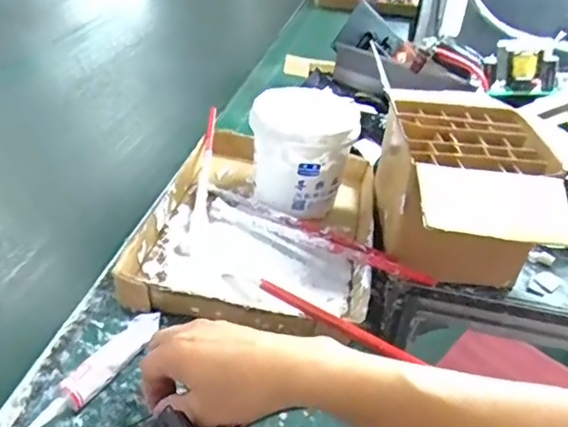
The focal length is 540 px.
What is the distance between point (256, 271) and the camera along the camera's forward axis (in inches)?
22.13

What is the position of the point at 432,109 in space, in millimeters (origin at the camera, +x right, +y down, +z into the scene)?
(171, -119, 622)

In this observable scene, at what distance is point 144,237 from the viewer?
56.1 centimetres

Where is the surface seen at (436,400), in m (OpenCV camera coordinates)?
(0.092, 0.112, 0.325)

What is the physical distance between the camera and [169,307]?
1.647 feet

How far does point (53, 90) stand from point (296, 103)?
1.43 metres

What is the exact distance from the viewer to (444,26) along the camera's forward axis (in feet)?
3.40

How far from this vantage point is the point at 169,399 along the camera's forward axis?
1.298 feet

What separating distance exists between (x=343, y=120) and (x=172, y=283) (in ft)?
0.87

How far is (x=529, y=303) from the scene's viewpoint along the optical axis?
1.860ft

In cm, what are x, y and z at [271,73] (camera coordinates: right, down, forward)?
(-2.6, -27.7, 107.0)

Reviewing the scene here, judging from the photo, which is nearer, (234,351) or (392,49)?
(234,351)

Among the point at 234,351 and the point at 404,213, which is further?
the point at 404,213

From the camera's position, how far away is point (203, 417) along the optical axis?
1.172ft

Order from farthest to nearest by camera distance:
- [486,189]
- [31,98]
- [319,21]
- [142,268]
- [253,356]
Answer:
[31,98]
[319,21]
[142,268]
[486,189]
[253,356]

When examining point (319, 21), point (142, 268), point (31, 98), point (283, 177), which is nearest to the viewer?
point (142, 268)

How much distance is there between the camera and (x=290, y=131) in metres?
0.59

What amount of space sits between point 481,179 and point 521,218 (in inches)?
2.33

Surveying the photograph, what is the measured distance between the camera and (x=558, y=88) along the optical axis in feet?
2.43

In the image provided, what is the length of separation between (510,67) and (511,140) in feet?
0.86

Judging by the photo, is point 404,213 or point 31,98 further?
point 31,98

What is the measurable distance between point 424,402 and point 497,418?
4.2cm

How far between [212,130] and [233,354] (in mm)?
434
